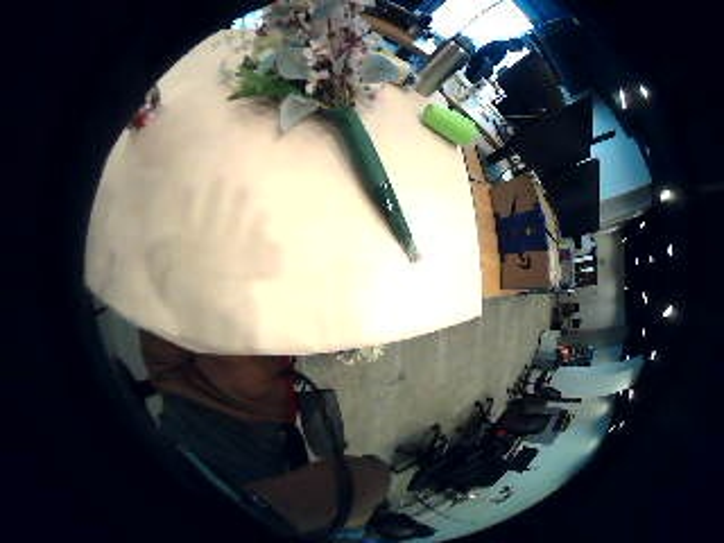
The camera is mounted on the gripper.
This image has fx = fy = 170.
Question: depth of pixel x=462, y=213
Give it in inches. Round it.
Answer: 14 inches

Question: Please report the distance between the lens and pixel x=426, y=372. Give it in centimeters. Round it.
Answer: 116 centimeters

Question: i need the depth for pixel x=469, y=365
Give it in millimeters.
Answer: 1372 millimeters

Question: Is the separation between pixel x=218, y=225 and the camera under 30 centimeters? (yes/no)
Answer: yes

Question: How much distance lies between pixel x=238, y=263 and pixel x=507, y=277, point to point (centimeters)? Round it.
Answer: 68 centimeters

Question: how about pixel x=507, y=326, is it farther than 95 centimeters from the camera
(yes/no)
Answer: yes

